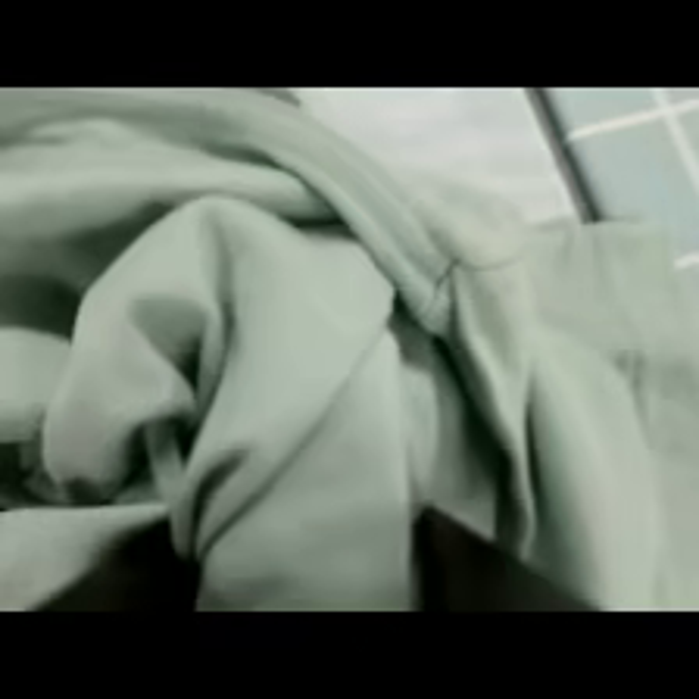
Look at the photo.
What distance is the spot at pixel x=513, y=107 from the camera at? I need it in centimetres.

approximately 24.7 centimeters

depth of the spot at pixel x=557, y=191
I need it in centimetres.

approximately 24.1 centimeters

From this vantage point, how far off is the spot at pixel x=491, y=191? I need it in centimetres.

approximately 24.0 centimeters

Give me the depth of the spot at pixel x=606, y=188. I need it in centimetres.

approximately 24.5 centimeters

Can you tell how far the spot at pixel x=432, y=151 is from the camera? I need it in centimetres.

approximately 24.1 centimeters

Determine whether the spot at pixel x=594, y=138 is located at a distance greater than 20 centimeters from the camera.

yes

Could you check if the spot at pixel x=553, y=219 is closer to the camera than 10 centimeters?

no

